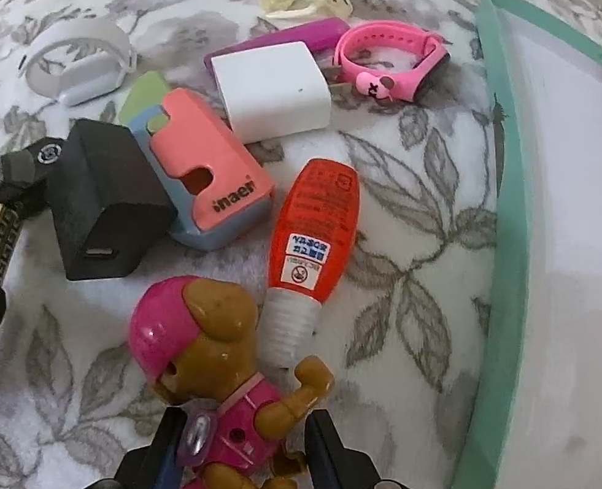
Query: Range to the point at 38,402?
1: 73 millimeters 2: 46 millimeters 3: 117 millimeters
Result: 3
Query: Range to the salmon-and-blue toy knife at 208,175?
1: 82 millimeters 2: 139 millimeters
Result: 2
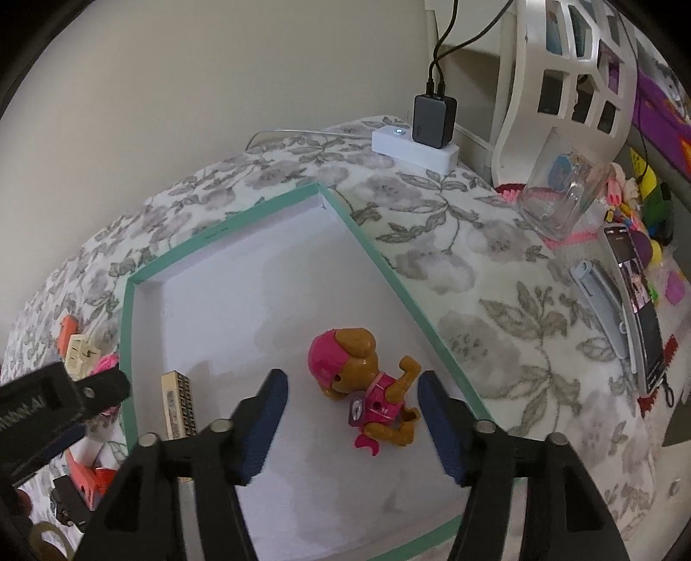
Query: Range to the long gold box at 179,406?
1: 35 millimeters 2: 57 millimeters 3: 146 millimeters 4: 91 millimeters
Result: 3
Query: Range to the power strip at 414,146?
1: 288 millimeters 2: 133 millimeters
Result: 1
